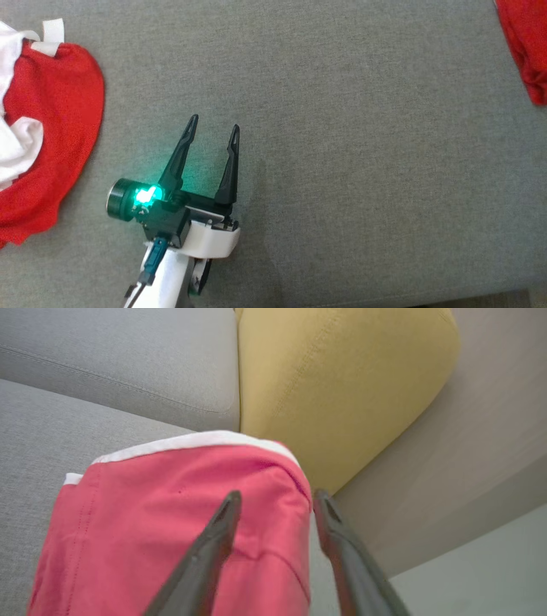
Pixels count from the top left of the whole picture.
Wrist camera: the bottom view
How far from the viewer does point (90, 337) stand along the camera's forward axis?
1.190 feet

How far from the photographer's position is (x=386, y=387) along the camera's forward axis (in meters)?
0.360

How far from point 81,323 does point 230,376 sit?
310 millimetres

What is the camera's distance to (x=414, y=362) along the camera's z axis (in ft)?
1.105

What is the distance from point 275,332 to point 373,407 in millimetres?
266

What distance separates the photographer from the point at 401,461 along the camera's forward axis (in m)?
0.463

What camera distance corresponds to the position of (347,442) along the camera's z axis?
0.439 metres

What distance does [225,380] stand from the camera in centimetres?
53.1

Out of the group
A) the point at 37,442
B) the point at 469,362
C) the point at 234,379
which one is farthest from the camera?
the point at 234,379

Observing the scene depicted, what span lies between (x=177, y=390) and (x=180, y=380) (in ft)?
0.123

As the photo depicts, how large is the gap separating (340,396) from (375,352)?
3.18 inches

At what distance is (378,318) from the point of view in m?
0.296

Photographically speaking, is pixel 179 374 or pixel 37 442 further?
pixel 179 374

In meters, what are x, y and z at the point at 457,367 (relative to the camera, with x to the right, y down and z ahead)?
(0.358, -0.218, 0.394)

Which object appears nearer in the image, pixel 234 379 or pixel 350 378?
pixel 350 378

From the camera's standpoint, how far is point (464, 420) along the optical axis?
0.369 meters

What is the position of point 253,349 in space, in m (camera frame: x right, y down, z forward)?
(-0.057, -0.357, 0.576)
